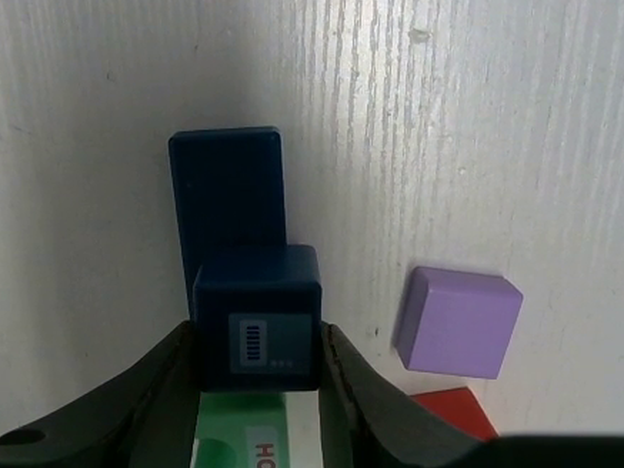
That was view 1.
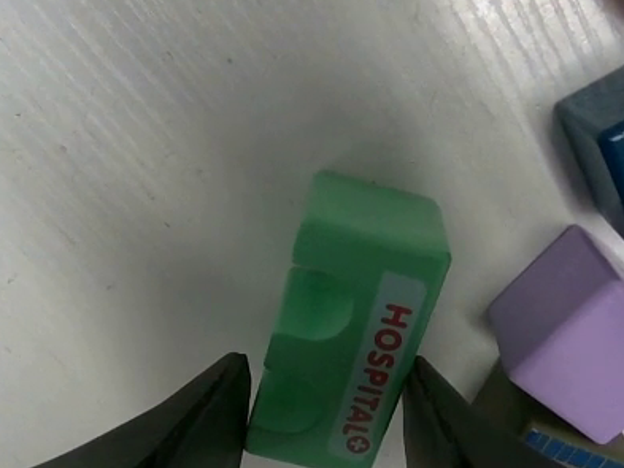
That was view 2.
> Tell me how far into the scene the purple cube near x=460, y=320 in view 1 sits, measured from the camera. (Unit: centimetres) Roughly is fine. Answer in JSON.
{"value_cm": 17}
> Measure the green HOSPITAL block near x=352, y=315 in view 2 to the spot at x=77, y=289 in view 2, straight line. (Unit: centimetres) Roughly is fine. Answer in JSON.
{"value_cm": 8}
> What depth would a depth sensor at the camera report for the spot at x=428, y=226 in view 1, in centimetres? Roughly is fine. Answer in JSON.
{"value_cm": 17}
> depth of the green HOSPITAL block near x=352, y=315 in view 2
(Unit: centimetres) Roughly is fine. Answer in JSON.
{"value_cm": 12}
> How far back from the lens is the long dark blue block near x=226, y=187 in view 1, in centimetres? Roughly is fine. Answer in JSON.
{"value_cm": 15}
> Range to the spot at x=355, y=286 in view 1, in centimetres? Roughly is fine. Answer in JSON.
{"value_cm": 18}
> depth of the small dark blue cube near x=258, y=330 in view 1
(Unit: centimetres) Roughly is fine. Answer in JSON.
{"value_cm": 13}
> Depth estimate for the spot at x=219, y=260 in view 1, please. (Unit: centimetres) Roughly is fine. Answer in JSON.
{"value_cm": 14}
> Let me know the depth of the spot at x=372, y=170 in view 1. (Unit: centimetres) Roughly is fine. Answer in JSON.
{"value_cm": 17}
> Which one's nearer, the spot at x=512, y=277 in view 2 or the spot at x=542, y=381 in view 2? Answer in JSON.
{"value": "spot at x=542, y=381 in view 2"}
